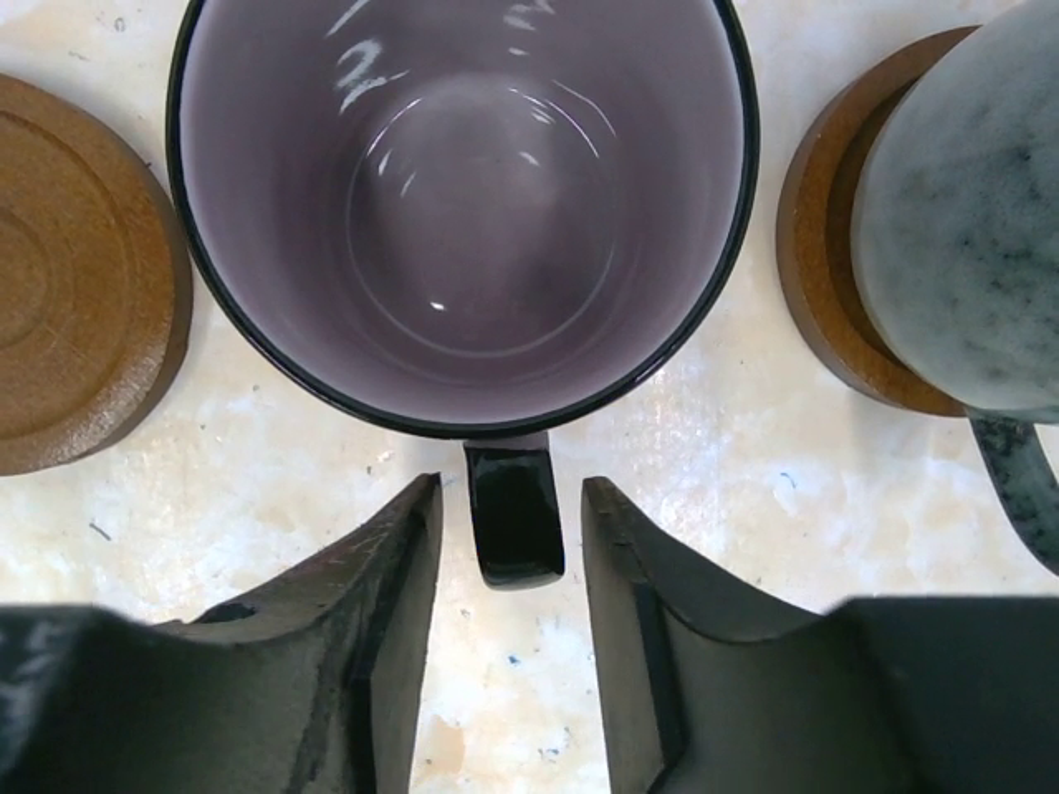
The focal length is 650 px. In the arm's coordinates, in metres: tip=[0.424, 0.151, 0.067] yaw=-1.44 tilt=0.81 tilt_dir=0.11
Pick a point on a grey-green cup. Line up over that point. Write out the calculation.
Grey-green cup: pixel (977, 215)
Where the gripper would land: (513, 490)
Gap right in the picture ≈ 0.086 m
Gap up in the picture ≈ 0.057 m
Picture right, in the arm's axes = (cos(yaw), sin(yaw)) = (cos(-1.44), sin(-1.44)) = (0.130, -0.991)
Picture up, in the arm's axes = (-sin(yaw), cos(yaw)) = (0.991, 0.130)
Move = gap right · picture right + gap up · picture up = 0.086 · (0.130, -0.991) + 0.057 · (0.991, 0.130) = (0.068, -0.078) m
New position = tip + move = (0.424, 0.151) + (0.068, -0.078) = (0.492, 0.073) m
Distance to move = √(0.068² + (-0.078)²) = 0.103 m
Lined up already (within 0.02 m)? 0.103 ≥ 0.02, so no
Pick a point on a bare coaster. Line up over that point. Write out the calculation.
Bare coaster: pixel (75, 282)
Where the gripper would land: (513, 490)
Gap right in the picture ≈ -0.120 m
Gap up in the picture ≈ 0.051 m
Picture right, in the arm's axes = (cos(yaw), sin(yaw)) = (cos(-1.44), sin(-1.44)) = (0.130, -0.991)
Picture up, in the arm's axes = (-sin(yaw), cos(yaw)) = (0.991, 0.130)
Move = gap right · picture right + gap up · picture up = -0.120 · (0.130, -0.991) + 0.051 · (0.991, 0.130) = (0.035, 0.126) m
New position = tip + move = (0.424, 0.151) + (0.035, 0.126) = (0.459, 0.277) m
Distance to move = √(0.035² + 0.126²) = 0.131 m
Lined up already (within 0.02 m)? 0.131 ≥ 0.02, so no
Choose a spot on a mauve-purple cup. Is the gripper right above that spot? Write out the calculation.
Mauve-purple cup: pixel (464, 199)
Where the gripper would land: (513, 490)
Gap right in the picture ≈ -0.013 m
Gap up in the picture ≈ 0.074 m
Picture right, in the arm's axes = (cos(yaw), sin(yaw)) = (cos(-1.44), sin(-1.44)) = (0.130, -0.991)
Picture up, in the arm's axes = (-sin(yaw), cos(yaw)) = (0.991, 0.130)
Move = gap right · picture right + gap up · picture up = -0.013 · (0.130, -0.991) + 0.074 · (0.991, 0.130) = (0.072, 0.023) m
New position = tip + move = (0.424, 0.151) + (0.072, 0.023) = (0.496, 0.174) m
Distance to move = √(0.072² + 0.023²) = 0.076 m
Lined up (within 0.02 m)? 0.076 ≥ 0.02, so no
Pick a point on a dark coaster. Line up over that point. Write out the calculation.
Dark coaster: pixel (823, 282)
Where the gripper would land: (513, 490)
Gap right in the picture ≈ 0.089 m
Gap up in the picture ≈ 0.053 m
Picture right, in the arm's axes = (cos(yaw), sin(yaw)) = (cos(-1.44), sin(-1.44)) = (0.130, -0.991)
Picture up, in the arm's axes = (-sin(yaw), cos(yaw)) = (0.991, 0.130)
Move = gap right · picture right + gap up · picture up = 0.089 · (0.130, -0.991) + 0.053 · (0.991, 0.130) = (0.064, -0.081) m
New position = tip + move = (0.424, 0.151) + (0.064, -0.081) = (0.488, 0.070) m
Distance to move = √(0.064² + (-0.081)²) = 0.103 m
Lined up already (within 0.02 m)? 0.103 ≥ 0.02, so no
